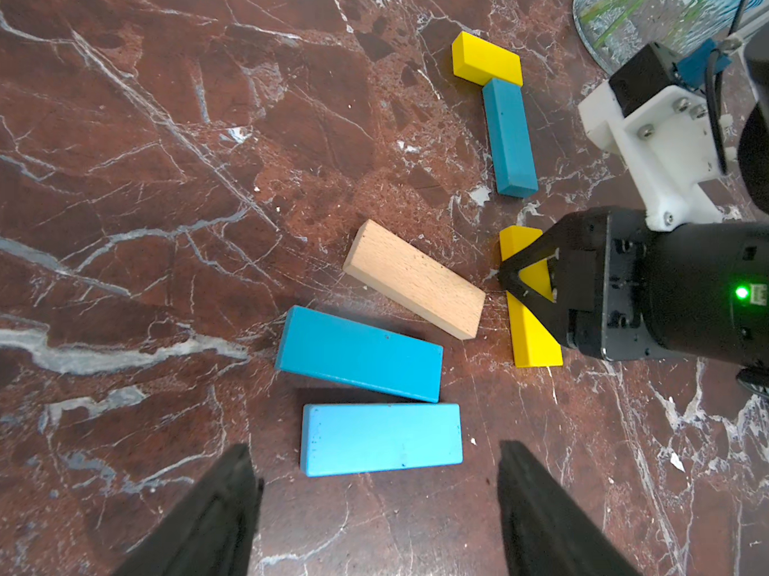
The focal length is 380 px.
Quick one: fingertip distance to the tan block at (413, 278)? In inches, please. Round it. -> 5 in
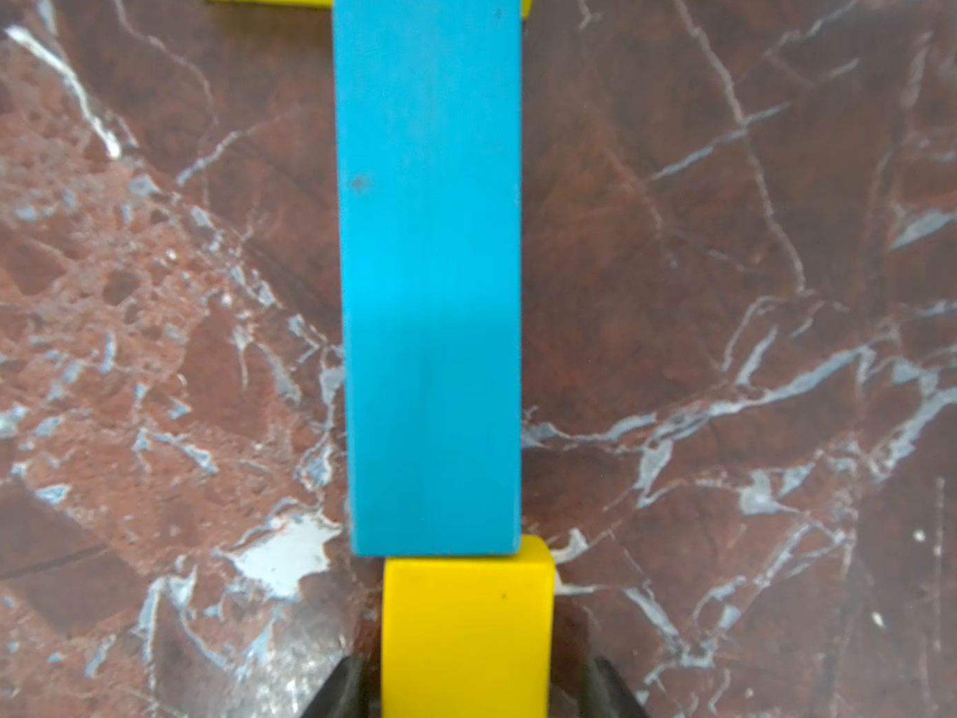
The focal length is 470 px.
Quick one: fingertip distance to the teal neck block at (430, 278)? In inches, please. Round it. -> 3 in
